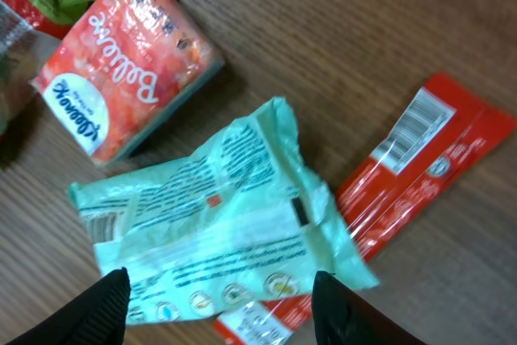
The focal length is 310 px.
Q: Exercise: find the lateral displacement from the fingertips to the red packet @ <449, 128>.
A: 0.091 metres right
B: 0.091 metres left
A: A
Q: How far is the red packet @ <449, 128> beyond where the jaws currently end, along the gripper axis?
A: 0.047 metres
B: 0.027 metres
C: 0.081 metres
D: 0.015 metres
A: A
Q: Tell me whether the red packet @ <449, 128> is above or below the gripper axis in the wrist view, and how far.
A: 0.036 metres up
B: 0.036 metres down
A: A
